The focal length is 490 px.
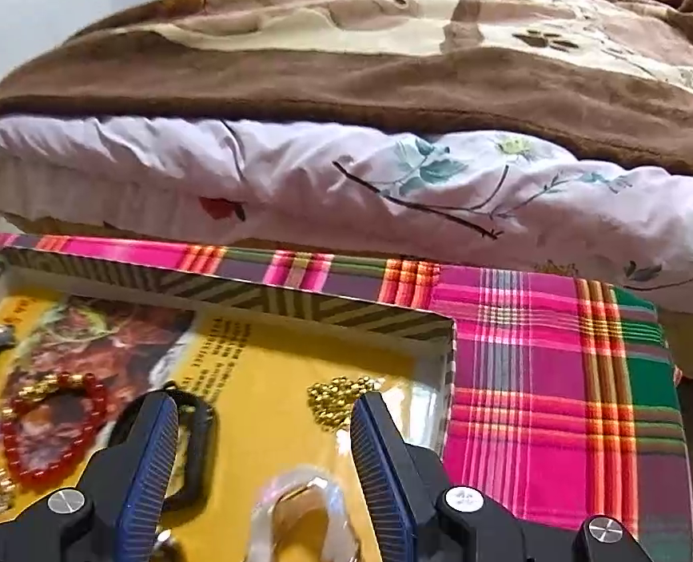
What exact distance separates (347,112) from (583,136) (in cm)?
30.9

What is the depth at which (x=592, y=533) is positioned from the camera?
71 millimetres

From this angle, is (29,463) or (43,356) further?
(43,356)

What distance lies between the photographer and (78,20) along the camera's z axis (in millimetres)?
1467

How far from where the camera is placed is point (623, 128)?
596 mm

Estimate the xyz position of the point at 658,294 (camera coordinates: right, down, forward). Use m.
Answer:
(0.358, 0.015, 0.478)

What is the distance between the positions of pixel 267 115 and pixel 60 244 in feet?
1.104

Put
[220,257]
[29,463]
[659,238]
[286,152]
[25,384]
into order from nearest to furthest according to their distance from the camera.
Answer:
[29,463]
[25,384]
[220,257]
[659,238]
[286,152]

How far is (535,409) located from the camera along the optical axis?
0.794ft

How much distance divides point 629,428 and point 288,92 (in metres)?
0.568

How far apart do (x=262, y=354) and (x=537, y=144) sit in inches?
16.48

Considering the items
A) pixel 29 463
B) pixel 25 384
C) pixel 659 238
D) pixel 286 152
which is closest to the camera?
pixel 29 463

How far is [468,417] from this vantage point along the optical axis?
241 millimetres

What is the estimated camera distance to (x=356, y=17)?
0.884m

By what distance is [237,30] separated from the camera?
31.71 inches

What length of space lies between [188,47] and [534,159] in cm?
60.8

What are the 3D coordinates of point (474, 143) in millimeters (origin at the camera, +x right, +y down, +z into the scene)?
(150, -155, 536)

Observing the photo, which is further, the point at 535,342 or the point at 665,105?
the point at 665,105

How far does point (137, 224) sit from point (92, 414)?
1.588ft

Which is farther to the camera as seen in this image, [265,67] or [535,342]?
[265,67]

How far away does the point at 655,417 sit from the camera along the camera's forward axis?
0.755 ft

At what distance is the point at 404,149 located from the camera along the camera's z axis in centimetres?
53.3

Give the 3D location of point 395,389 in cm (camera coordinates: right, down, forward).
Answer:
(2.6, 5.6, 25.3)
